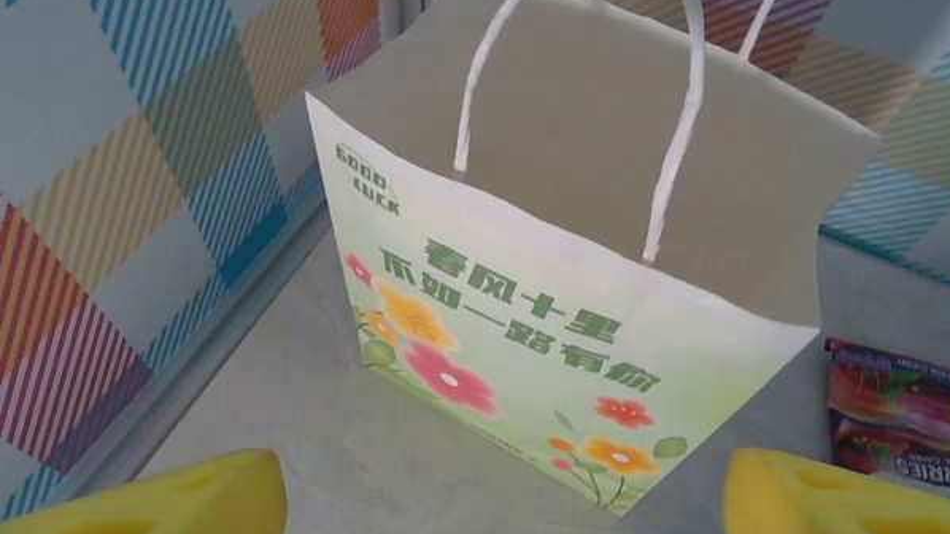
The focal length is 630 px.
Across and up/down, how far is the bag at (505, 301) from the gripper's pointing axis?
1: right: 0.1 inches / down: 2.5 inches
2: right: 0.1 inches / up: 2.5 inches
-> 1
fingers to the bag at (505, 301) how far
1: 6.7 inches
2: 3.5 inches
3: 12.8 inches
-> 1
